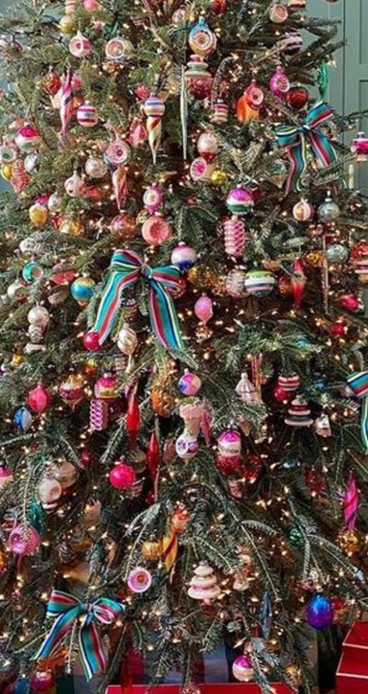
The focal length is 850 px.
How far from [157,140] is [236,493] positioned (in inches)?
27.6

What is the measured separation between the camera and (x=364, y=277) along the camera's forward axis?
1.82m

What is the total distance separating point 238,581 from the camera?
62.3 inches

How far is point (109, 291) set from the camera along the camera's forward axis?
5.05ft

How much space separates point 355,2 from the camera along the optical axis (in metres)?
2.88

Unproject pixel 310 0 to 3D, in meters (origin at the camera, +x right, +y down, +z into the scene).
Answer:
(0.43, -1.16, 2.90)

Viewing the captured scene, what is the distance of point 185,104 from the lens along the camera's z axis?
5.28 ft

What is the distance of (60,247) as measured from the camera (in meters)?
1.71

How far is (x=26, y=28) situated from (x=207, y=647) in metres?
1.36

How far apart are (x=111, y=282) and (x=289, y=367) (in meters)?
0.39

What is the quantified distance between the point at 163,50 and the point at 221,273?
0.45 meters

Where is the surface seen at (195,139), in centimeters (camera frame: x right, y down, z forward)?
(2, -42, 173)

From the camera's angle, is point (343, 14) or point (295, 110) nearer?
point (295, 110)

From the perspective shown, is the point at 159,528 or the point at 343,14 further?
the point at 343,14

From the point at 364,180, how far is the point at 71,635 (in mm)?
1989

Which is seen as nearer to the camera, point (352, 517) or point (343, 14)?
point (352, 517)

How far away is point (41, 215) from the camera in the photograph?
5.70 feet

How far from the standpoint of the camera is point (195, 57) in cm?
164

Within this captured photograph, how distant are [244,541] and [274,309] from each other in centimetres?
48

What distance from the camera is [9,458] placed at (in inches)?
67.7

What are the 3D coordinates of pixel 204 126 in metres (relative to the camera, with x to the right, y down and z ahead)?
(0.04, -0.43, 1.69)
